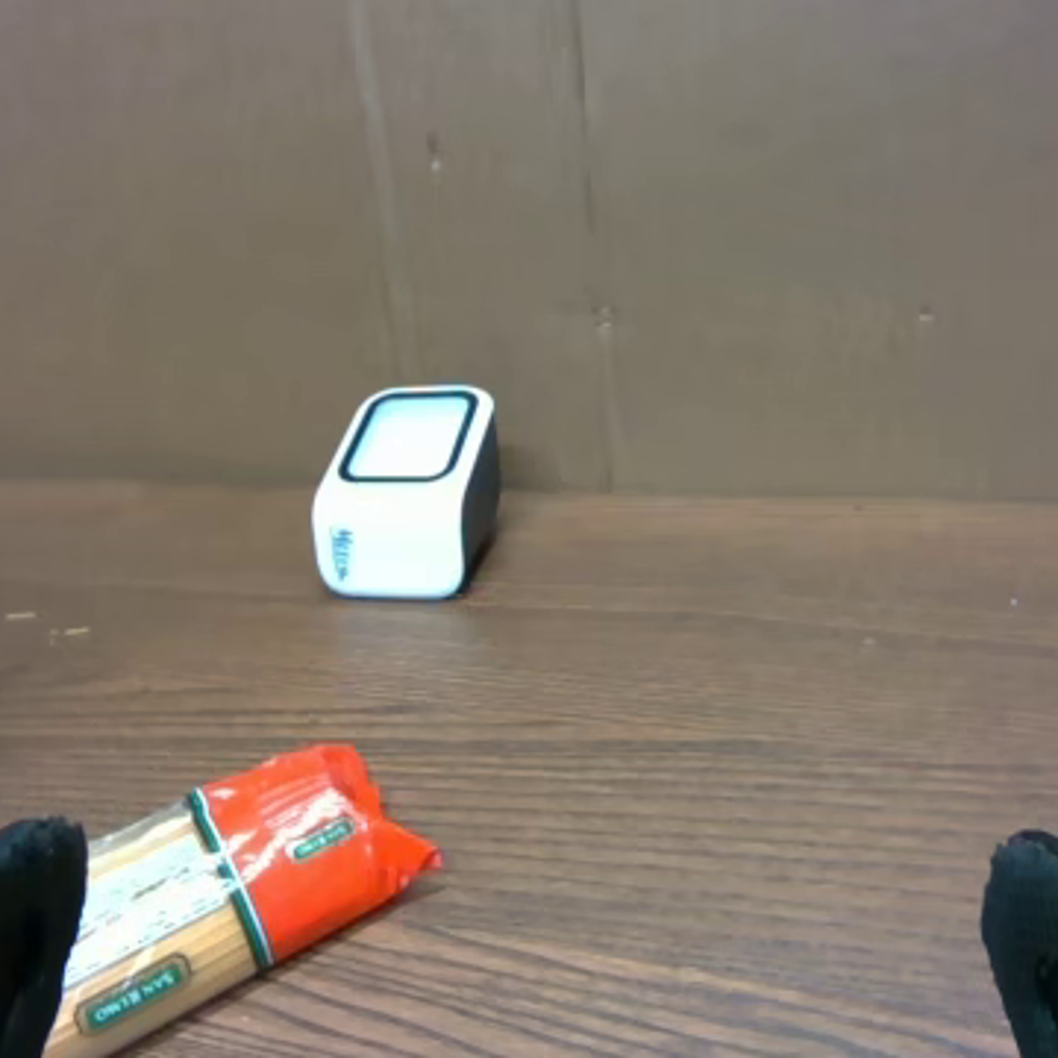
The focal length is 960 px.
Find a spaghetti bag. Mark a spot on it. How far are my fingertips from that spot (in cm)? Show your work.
Where the fingertips would meet: at (533, 875), depth: about 9.5 cm
Spaghetti bag: at (271, 856), depth: about 32.0 cm
Ahead = object depth - fingertip depth = 32.0 - 9.5 = 22.5 cm
Right of the fingertips: about -8.8 cm
Down from the fingertips: about 7.7 cm
Distance = sqrt(ahead^2 + right^2 + down^2) = sqrt(22.5^2 + (-8.8)^2 + 7.7^2) = 25.4 cm
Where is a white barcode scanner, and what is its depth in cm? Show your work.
Position in the image: (409, 483)
Edge pixels: (318, 492), (498, 492)
Apparent span = 498 - 318 = 180 px
Actual span: about 10.6 cm
Depth = focal length * actual span / apparent span = 960 * 10.6 / 180 = 56.5 cm
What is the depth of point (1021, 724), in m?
0.393
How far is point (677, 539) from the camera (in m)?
0.580
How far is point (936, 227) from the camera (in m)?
0.529
